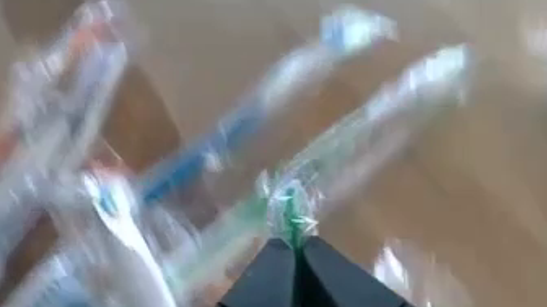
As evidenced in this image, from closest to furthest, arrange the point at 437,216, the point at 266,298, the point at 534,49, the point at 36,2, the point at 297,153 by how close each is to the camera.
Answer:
the point at 266,298, the point at 437,216, the point at 297,153, the point at 534,49, the point at 36,2

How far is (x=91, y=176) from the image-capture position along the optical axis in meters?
0.199

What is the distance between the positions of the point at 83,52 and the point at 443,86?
15.9 cm

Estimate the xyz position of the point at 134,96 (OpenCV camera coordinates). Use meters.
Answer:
(-0.061, -0.025, 0.231)

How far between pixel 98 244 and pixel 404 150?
0.373 ft

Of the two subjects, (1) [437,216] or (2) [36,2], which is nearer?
(1) [437,216]

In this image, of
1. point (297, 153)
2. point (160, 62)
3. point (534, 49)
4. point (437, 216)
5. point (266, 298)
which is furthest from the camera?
point (160, 62)

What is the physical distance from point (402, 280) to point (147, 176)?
101 millimetres

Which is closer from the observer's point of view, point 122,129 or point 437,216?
point 437,216

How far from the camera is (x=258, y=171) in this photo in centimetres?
19.8

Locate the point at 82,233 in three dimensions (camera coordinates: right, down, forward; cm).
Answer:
(-6.5, 2.7, 17.5)

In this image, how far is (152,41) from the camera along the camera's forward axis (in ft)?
0.828

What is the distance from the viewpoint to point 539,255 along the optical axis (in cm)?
16.8

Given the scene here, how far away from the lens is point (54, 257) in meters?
0.177

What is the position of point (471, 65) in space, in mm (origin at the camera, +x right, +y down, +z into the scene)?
(81, -36, 220)

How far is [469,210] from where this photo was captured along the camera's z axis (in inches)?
7.11

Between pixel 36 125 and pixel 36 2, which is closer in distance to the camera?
pixel 36 125

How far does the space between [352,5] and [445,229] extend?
12.2cm

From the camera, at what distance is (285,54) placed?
237mm

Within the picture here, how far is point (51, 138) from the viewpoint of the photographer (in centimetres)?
21.0

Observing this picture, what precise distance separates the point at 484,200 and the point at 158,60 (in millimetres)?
151

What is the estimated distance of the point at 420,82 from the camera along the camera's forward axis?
0.672 ft

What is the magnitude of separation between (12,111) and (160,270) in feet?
0.381
